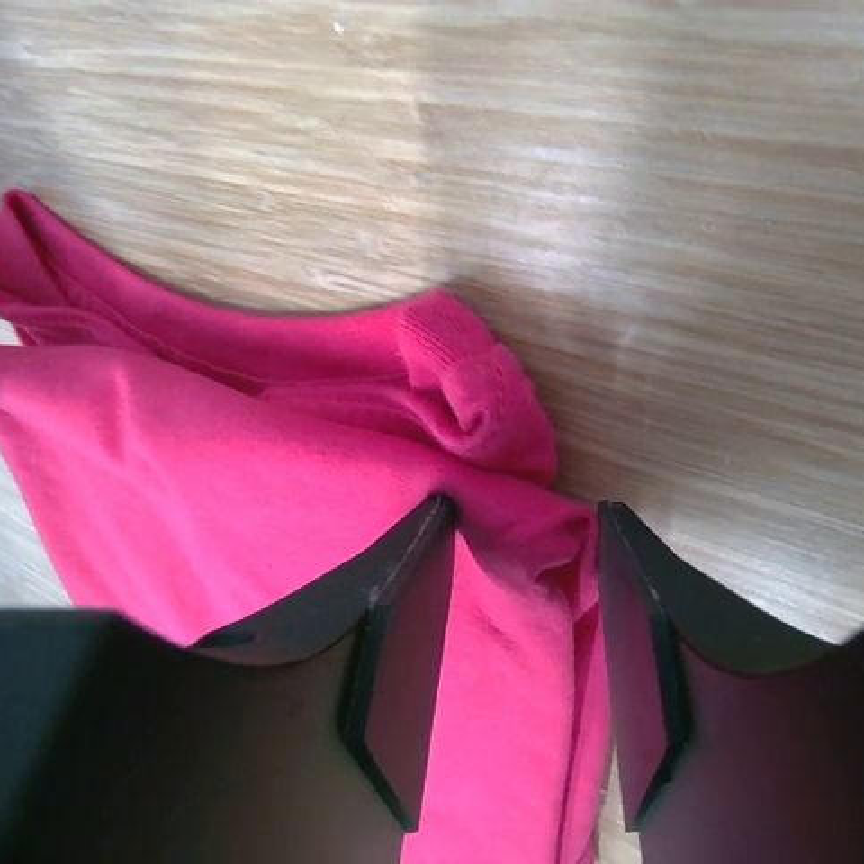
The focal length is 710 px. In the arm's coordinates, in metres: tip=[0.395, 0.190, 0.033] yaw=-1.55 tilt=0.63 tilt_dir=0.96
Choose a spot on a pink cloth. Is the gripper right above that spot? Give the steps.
Pink cloth: at (204, 454)
Spot straight below the gripper: (520, 516)
Gap right in the picture ≈ -0.081 m
Gap up in the picture ≈ -0.002 m
Picture right, in the arm's axes = (cos(yaw), sin(yaw)) = (cos(-1.55), sin(-1.55)) = (0.021, -1.000)
Picture up, in the arm's axes = (-sin(yaw), cos(yaw)) = (1.000, 0.021)
Move = gap right × picture right + gap up × picture up = -0.081 × (0.021, -1.000) + (-0.002) × (1.000, 0.021) = (-0.004, 0.081) m
New position = tip + move = (0.395, 0.190) + (-0.004, 0.081) = (0.391, 0.271) m
Distance to move = √((-0.004)² + 0.081²) = 0.081 m
Lined up (within 0.02 m)? 0.081 ≥ 0.02, so no
